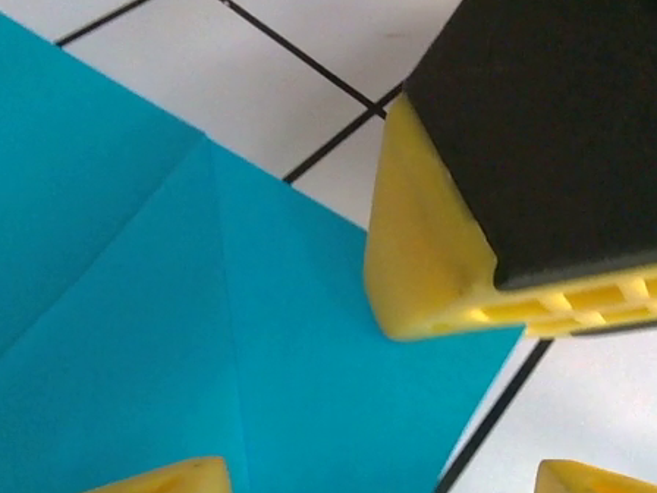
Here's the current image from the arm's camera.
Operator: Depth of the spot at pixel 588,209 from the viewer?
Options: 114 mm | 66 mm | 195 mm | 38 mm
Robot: 66 mm
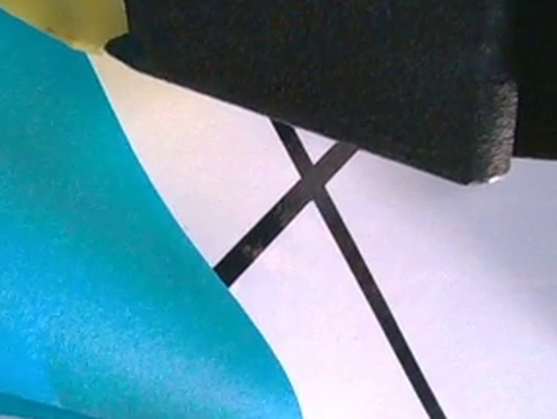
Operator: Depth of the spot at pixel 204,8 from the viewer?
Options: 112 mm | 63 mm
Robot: 63 mm
